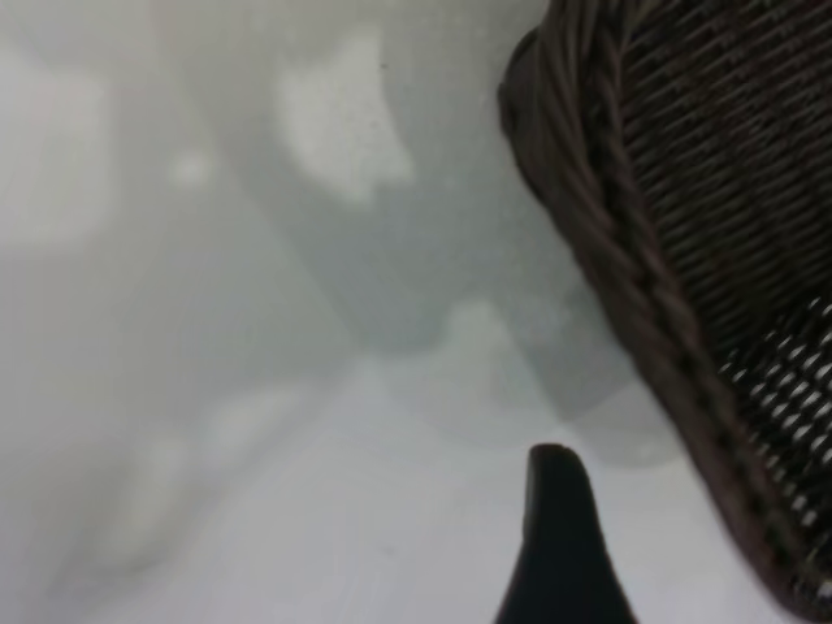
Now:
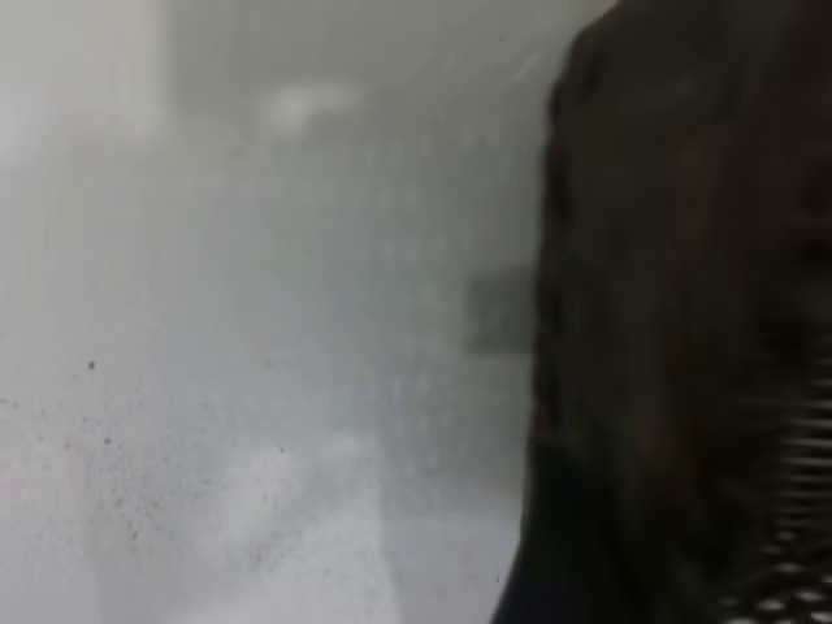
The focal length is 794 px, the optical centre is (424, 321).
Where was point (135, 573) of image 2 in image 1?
[354, 253]
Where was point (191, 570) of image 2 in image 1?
[389, 263]
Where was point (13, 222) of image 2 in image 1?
out of view
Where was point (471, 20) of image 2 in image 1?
out of view
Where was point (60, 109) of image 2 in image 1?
out of view
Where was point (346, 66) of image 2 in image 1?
out of view
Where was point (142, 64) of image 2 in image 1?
out of view
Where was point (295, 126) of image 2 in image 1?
out of view
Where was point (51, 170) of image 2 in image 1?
out of view
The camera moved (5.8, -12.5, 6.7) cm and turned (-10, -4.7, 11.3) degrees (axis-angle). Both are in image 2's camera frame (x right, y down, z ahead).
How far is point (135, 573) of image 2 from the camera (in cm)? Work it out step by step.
Same point in image 1: (354, 253)
Lens distortion: small
Without the rotation = (354, 253) rotated by (10, 4.7, -11.3) degrees = (392, 120)
Parallax in y = 120 − 573 = -453 px
Pixels from centre = 120 − 321 = -201 px
Depth = (focal length × move down − pixels from centre × move ahead) ÷ parallax = (794 × (-12.5) − (-201) × 6.7) ÷ (-453) = (-9925 − (-1346.7)) ÷ (-453) = -8578.3 ÷ (-453) = 18.9 cm
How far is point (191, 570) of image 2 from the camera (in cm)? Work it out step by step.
Same point in image 1: (389, 263)
Lens distortion: small
Without the rotation = (389, 263) rotated by (10, 4.7, -11.3) degrees = (429, 123)
Parallax in y = 123 − 570 = -447 px
Pixels from centre = 123 − 321 = -198 px
Depth = (focal length × move down − pixels from centre × move ahead) ÷ parallax = (794 × (-12.5) − (-198) × 6.7) ÷ (-447) = (-9925 − (-1326.6)) ÷ (-447) = -8598.4 ÷ (-447) = 19.2 cm
